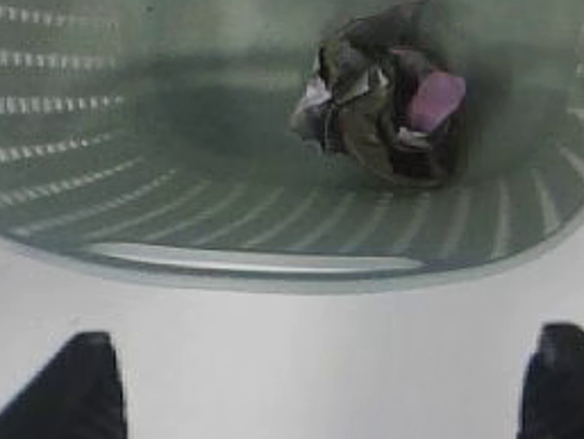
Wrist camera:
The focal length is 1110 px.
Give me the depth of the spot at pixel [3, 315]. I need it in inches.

13.0 in

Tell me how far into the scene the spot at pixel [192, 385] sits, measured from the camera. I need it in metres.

0.316 m

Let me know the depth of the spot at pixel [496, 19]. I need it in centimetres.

28.7 cm

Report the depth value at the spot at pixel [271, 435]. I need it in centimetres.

31.1 cm

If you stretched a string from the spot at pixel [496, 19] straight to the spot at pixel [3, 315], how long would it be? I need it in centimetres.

16.4 cm

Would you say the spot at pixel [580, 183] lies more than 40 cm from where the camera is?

no

